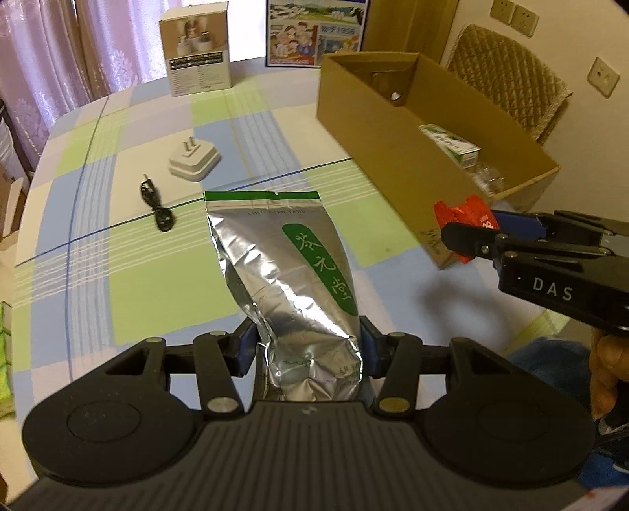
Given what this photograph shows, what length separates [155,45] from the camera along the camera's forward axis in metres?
0.997

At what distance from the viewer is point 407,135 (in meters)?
0.295

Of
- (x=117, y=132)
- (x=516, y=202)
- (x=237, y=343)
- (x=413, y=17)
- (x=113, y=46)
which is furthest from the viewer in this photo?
(x=113, y=46)

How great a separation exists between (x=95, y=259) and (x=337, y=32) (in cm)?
63.8

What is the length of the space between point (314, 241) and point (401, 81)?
48.9 cm

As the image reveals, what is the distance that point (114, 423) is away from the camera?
0.150 ft

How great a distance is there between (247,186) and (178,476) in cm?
37.8

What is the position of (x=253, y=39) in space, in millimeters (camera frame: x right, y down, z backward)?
(-262, -978, -1077)

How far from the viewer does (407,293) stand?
319 millimetres

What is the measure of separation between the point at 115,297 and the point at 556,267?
0.388 m

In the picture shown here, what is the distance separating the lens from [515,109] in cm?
62.5

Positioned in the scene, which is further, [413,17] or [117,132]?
[413,17]

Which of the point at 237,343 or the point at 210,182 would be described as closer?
the point at 237,343

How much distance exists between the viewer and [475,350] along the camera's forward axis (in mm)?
84

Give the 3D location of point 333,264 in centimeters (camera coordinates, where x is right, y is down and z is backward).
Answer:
(1.1, 0.6, -14.1)

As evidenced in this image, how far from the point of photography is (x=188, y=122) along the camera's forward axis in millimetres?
458

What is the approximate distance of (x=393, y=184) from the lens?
1.181 feet

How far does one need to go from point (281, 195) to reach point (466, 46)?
0.961m

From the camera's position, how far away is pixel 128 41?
0.899m

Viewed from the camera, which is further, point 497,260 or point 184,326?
point 184,326

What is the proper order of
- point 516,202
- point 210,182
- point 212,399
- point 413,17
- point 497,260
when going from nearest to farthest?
point 212,399 < point 497,260 < point 516,202 < point 210,182 < point 413,17

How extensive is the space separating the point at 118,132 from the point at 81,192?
156 millimetres

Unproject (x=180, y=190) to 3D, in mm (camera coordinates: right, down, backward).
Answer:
(-180, -86, -376)
